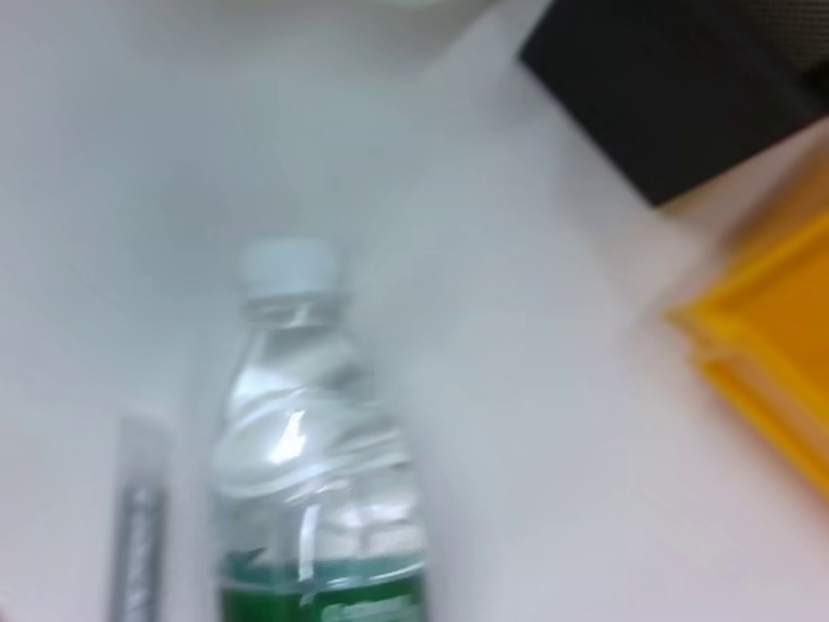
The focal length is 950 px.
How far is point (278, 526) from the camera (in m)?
0.260
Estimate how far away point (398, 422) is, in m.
0.310
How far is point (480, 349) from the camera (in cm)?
31.5
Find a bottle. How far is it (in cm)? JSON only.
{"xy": [318, 515], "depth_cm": 25.9}
